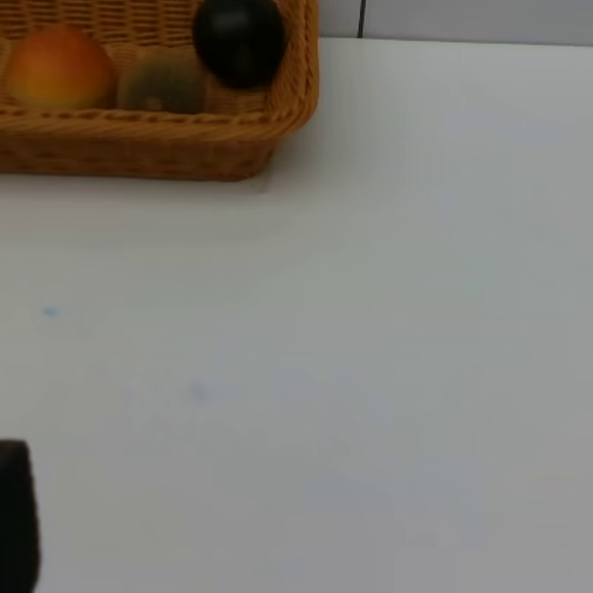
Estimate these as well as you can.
fingertips to the brown kiwi, forward component along the gripper's pointing direction only?
The along-axis distance from the fingertips to the brown kiwi works out to 38.5 cm.
Is the gripper's aim off the brown kiwi by no more than 4 cm?
no
